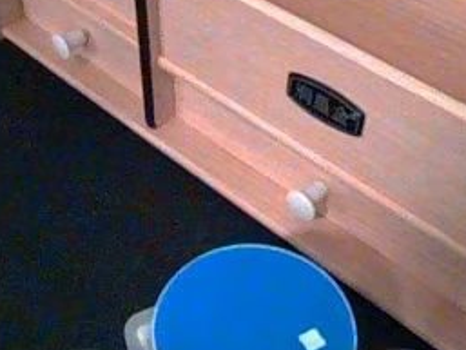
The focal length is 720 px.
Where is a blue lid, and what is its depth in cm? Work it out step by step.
Pixel: (254, 332)
Opposite edges: (153, 335), (356, 335)
Size in the image = 356 − 153 = 203 px
True size ≈ 5.3 cm
Depth = focal length × true size ÷ size in the image = 720 × 5.3 ÷ 203 = 18.8 cm
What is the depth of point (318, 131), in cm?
23.9
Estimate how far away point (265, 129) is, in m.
0.256
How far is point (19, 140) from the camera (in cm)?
31.4
